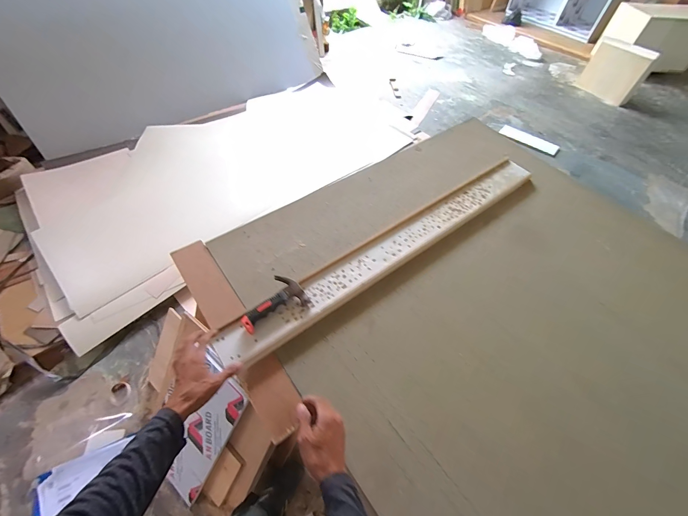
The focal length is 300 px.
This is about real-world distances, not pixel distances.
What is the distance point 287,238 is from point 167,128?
1931mm

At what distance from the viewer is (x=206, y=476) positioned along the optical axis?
3.672ft

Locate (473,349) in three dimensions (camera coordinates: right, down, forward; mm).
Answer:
(318, 225, 744)

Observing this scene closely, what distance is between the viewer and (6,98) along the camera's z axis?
72.17 inches

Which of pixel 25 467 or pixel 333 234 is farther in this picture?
pixel 25 467

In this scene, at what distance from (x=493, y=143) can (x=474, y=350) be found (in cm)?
84.9

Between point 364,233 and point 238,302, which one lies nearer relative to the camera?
point 238,302

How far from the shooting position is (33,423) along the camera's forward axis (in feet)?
4.006

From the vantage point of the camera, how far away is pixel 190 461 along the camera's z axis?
1140mm

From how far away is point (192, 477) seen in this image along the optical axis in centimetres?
111.7

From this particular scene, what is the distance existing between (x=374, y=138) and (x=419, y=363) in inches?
90.69

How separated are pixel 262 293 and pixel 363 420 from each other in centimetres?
37.8

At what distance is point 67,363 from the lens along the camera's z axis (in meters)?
1.375

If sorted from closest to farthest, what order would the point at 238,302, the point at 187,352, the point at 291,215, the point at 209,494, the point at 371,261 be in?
1. the point at 187,352
2. the point at 238,302
3. the point at 371,261
4. the point at 291,215
5. the point at 209,494

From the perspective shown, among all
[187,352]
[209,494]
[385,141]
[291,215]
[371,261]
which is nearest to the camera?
[187,352]

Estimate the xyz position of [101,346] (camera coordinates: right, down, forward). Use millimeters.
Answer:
(-1139, 415, 1426)

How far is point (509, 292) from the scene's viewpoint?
826 millimetres

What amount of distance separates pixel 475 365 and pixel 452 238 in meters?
0.354

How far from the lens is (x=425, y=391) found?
2.157 ft

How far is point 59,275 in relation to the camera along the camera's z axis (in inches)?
60.80

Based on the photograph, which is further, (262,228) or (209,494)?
(209,494)

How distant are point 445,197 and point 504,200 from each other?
0.210m

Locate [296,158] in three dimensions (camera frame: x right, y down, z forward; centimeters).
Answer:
(-40.2, -84.9, 258.1)
